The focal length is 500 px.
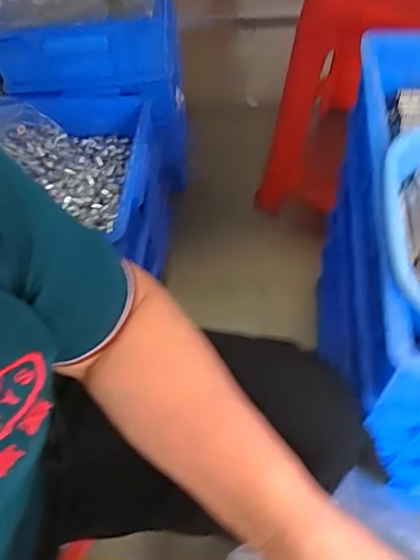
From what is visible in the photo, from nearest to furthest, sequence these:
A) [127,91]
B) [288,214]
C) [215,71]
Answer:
[127,91] < [288,214] < [215,71]

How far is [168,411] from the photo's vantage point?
0.349 m

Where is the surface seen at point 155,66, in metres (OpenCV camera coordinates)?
(-0.092, -0.359, 0.822)

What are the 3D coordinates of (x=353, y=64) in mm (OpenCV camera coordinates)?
(307, -460, 1033)

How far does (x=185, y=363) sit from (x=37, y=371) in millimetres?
108

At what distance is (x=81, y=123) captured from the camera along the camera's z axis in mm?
878

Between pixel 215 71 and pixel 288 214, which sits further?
pixel 215 71

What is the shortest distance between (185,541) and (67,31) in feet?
2.617

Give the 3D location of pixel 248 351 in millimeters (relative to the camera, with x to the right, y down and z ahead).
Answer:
(34, 63, 446)

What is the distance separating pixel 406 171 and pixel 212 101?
3.178 feet

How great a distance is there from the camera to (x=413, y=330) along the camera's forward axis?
36.2cm

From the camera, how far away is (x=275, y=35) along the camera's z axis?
1.178 meters

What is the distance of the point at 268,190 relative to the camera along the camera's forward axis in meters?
1.053

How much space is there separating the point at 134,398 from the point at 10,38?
682mm

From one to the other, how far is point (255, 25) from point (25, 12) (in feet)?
2.007

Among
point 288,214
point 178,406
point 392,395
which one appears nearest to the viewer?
point 178,406

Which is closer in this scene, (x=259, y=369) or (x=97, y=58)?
(x=259, y=369)

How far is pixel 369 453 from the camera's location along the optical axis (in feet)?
1.500

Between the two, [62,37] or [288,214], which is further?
[288,214]

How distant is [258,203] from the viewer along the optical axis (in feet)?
3.550

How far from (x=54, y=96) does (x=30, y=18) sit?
0.127 metres

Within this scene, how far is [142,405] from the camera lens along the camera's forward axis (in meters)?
0.367

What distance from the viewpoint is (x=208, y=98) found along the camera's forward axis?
4.411ft
